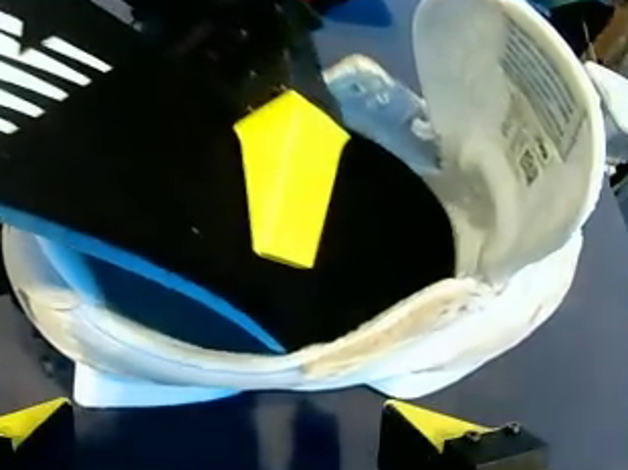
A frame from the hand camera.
Q: Guess how far the spot at pixel (364, 458) is from the lens.
A) 0.381 metres
B) 0.188 metres
A: B
Q: What distance separates the spot at pixel (544, 144) from the camera?
A) 0.098 metres
B) 0.156 metres
C) 0.395 metres
D) 0.248 metres
A: A
Q: How far apart are the spot at pixel (485, 382) and the spot at pixel (364, 458) in real space, point to point?
A) 0.151 metres
B) 0.086 metres
A: B
Q: Work out how far the spot at pixel (485, 382) is from the camera's viewpoint.
A) 0.103 metres
B) 0.224 metres
A: B
Q: Work out how far the spot at pixel (279, 460) is from the camera's viewpoint.
A) 0.252 metres
B) 0.176 metres
C) 0.124 metres
A: B
Q: Estimate depth: the spot at pixel (513, 436).
A) 0.159 metres
B) 0.324 metres
C) 0.661 metres
D) 0.078 metres
A: D
